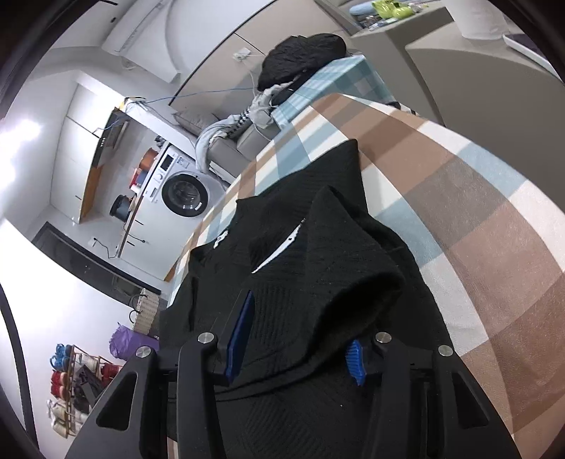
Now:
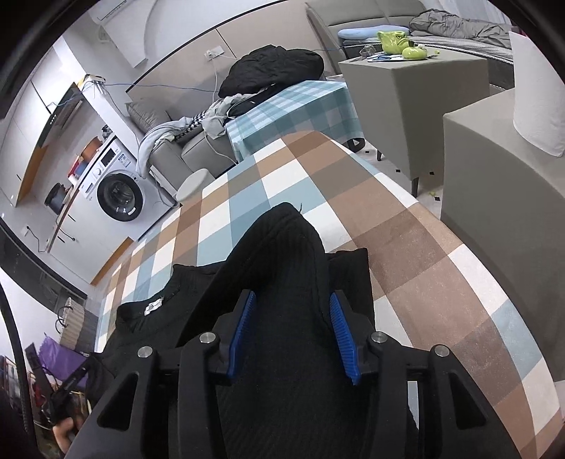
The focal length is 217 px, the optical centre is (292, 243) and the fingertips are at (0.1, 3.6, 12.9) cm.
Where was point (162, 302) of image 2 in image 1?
[228, 232]
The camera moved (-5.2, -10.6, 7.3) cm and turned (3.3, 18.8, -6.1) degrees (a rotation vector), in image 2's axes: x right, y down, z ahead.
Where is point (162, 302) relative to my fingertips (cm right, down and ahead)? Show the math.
Match in image 1: (228, 232)
Lens distortion: too large to triangulate
Depth by eye ≈ 27.2 cm
Right of the camera ≈ -19.3 cm
Down from the camera ≈ 8.9 cm
Offset = (right, down, depth) − fingertips = (-19.3, 8.9, 27.2) − (0.1, 3.6, 12.9) = (-19.4, 5.3, 14.3) cm
Between the fingers? no
